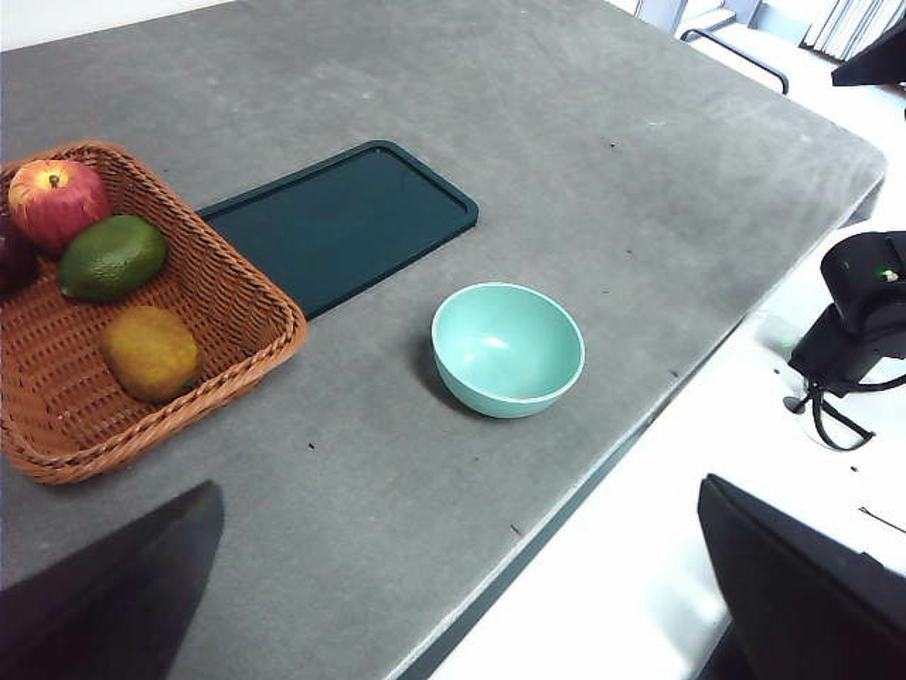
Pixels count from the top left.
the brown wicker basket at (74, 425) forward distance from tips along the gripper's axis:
28 cm
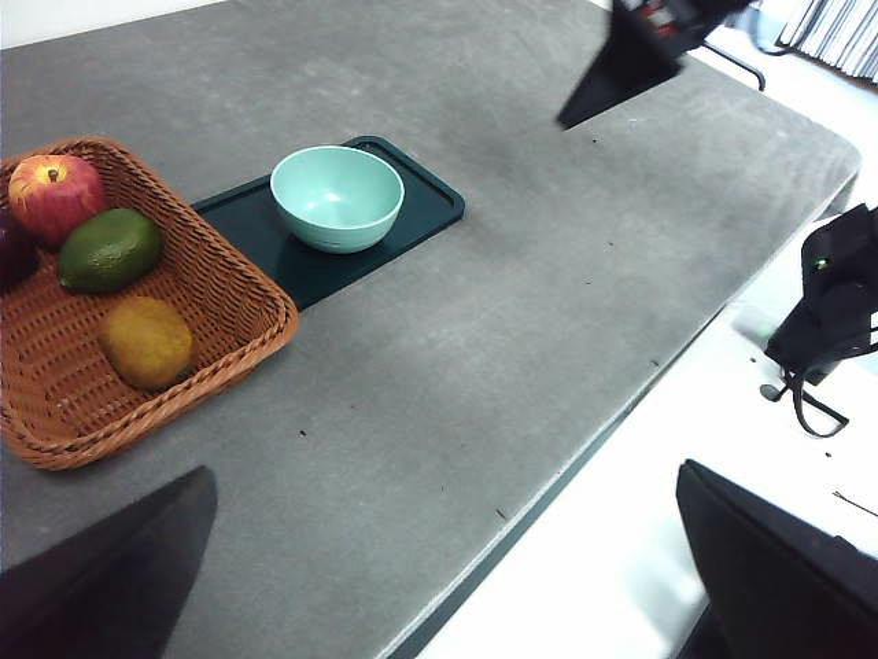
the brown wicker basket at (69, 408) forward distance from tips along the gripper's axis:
29 cm
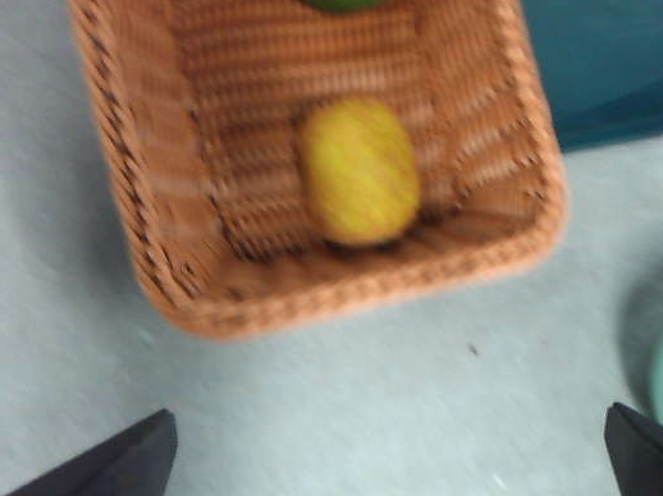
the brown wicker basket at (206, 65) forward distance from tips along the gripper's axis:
21 cm
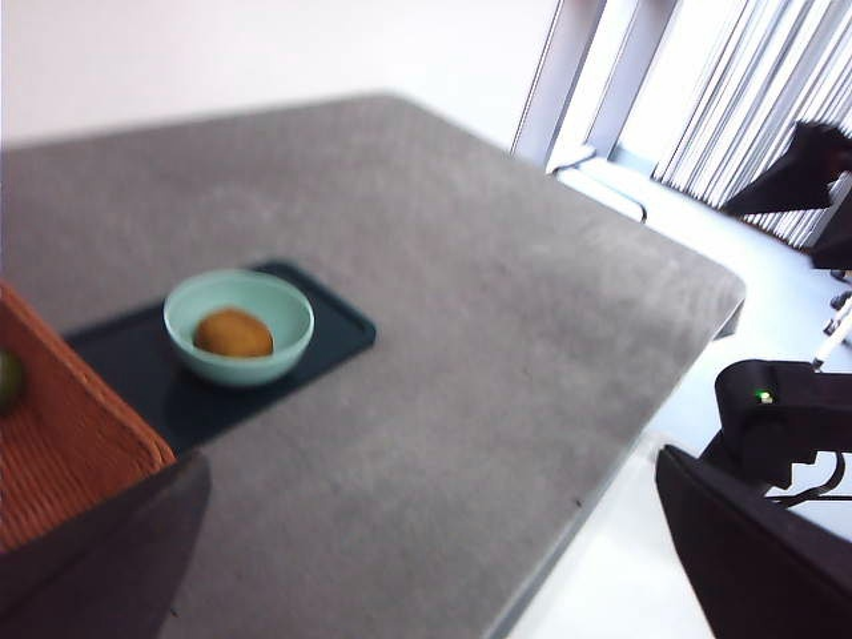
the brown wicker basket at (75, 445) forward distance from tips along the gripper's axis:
25 cm
